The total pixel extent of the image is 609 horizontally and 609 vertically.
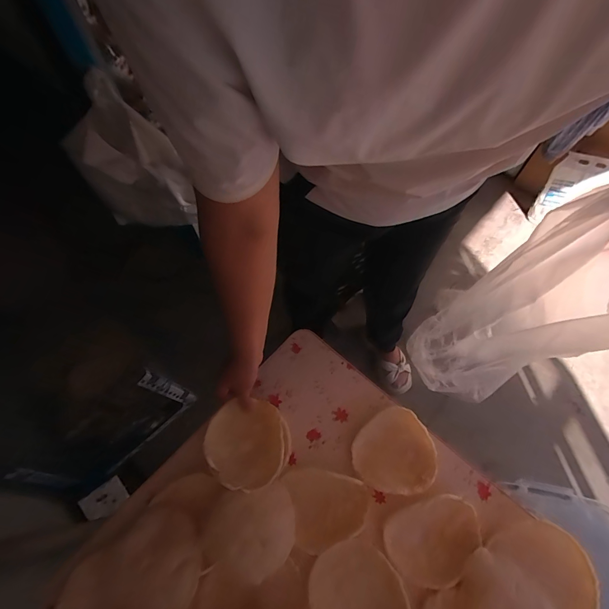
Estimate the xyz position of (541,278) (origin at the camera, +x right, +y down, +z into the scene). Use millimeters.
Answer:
(363, -40, 518)

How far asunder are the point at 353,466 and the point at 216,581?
0.25 metres

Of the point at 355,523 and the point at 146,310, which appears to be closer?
the point at 355,523

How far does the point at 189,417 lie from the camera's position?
3.532ft

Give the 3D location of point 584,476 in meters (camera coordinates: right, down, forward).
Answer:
(0.822, 0.505, 0.994)

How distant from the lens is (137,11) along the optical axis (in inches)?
6.35

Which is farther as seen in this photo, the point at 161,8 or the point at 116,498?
the point at 116,498

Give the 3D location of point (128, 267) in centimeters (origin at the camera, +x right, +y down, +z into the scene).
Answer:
(-64.5, -13.5, 124.4)

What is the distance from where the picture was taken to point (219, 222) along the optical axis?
0.36 metres

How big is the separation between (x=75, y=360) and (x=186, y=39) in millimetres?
1196

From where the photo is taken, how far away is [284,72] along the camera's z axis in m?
0.19

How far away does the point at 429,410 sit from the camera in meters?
1.12

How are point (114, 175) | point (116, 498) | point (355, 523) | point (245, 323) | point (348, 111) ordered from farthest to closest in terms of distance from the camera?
point (116, 498), point (114, 175), point (355, 523), point (245, 323), point (348, 111)

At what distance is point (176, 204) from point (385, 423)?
0.75m

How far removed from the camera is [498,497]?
1.774ft

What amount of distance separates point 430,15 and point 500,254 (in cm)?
146.7

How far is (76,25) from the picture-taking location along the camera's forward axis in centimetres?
58.2

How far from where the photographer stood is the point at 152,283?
52.56 inches

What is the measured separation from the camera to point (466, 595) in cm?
46.1

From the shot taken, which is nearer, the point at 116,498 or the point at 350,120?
the point at 350,120

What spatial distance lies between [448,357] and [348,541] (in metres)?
0.31

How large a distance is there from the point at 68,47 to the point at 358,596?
977 millimetres

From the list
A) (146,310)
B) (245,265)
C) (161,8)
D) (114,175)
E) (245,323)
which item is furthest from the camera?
(146,310)
